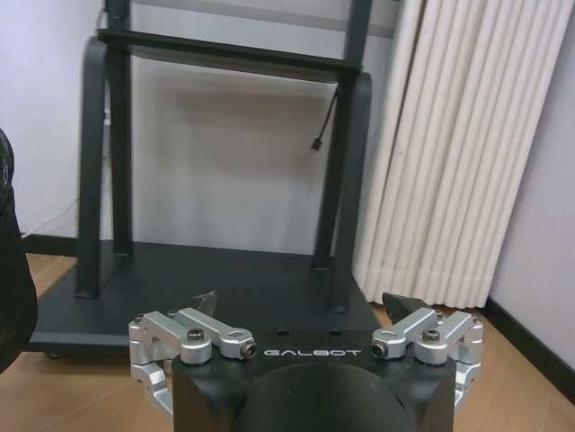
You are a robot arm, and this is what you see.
Q1. Let me know the depth of the spot at pixel column 136, row 135. Answer in a sentence.
A1. The estimated depth of the spot at pixel column 136, row 135 from the camera is 0.941 meters.

Q2. The spot at pixel column 469, row 112 closer than the spot at pixel column 183, row 124? True or false?
A2. true

Q3. Quick one: depth of the spot at pixel column 169, row 247? Answer in a sentence.
A3. The distance from the camera to the spot at pixel column 169, row 247 comes out to 0.972 meters.

Q4. Quick one: the spot at pixel column 168, row 305 nearer the lens than the spot at pixel column 374, row 295? True or false?
A4. true

Q5. Would you say the spot at pixel column 57, row 405 sits under 1 meter away from the camera? True or false?
A5. true

Q6. How far is the spot at pixel column 57, row 405 away from the spot at pixel column 168, row 305? Answer in a sentence.
A6. From the spot at pixel column 57, row 405 to the spot at pixel column 168, row 305 it is 0.236 meters.

